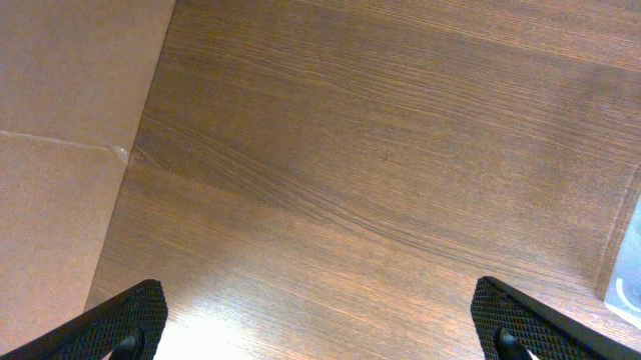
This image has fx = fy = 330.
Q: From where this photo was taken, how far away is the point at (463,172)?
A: 0.393 m.
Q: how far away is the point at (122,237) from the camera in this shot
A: 0.478 m.
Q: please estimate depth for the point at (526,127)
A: 0.382 m.
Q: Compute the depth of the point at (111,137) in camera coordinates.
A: 0.444 m.
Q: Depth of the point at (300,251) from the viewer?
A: 0.426 m.
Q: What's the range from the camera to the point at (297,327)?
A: 0.422 m.
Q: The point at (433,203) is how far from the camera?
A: 0.397 m.
